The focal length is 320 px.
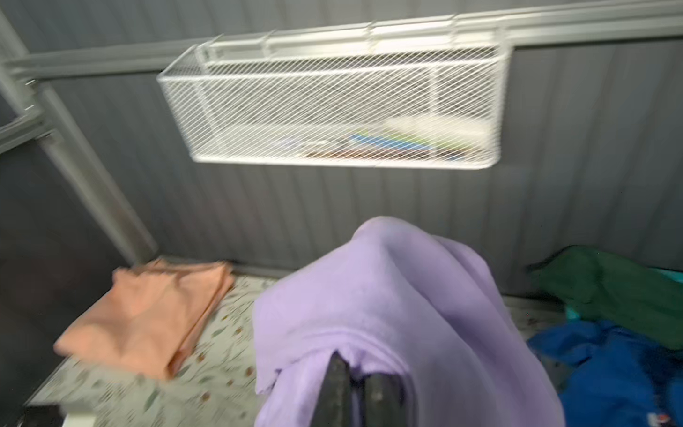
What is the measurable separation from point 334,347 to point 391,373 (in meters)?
0.016

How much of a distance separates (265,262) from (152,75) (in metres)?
0.430

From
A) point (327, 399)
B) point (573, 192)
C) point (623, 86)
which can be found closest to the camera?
point (327, 399)

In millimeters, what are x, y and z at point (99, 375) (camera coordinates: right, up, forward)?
(-444, -277, 635)

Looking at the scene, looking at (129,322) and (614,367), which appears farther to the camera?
(129,322)

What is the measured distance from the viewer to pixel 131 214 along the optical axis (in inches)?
31.75

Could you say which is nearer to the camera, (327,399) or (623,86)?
(327,399)

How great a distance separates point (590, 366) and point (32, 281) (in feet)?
3.115

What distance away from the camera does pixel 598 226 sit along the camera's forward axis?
0.460 m

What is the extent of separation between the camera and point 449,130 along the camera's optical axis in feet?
1.110

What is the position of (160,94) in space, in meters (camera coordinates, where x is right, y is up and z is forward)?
(-0.312, 0.195, 0.555)

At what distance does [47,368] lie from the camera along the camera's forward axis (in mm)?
710

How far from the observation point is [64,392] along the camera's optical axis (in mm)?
624

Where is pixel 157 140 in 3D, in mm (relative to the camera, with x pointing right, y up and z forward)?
(-355, 135, 627)

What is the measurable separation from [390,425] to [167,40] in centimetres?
57.2

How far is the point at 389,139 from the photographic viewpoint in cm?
37.3

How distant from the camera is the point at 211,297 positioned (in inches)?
26.84

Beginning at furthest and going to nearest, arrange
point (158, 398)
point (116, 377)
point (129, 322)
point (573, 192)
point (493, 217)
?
point (129, 322)
point (116, 377)
point (158, 398)
point (493, 217)
point (573, 192)

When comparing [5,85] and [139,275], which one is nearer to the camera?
[5,85]

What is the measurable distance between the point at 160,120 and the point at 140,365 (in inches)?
16.13

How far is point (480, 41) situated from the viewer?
13.58 inches

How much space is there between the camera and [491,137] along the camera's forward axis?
0.318 meters

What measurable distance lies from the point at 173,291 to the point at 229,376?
8.63 inches
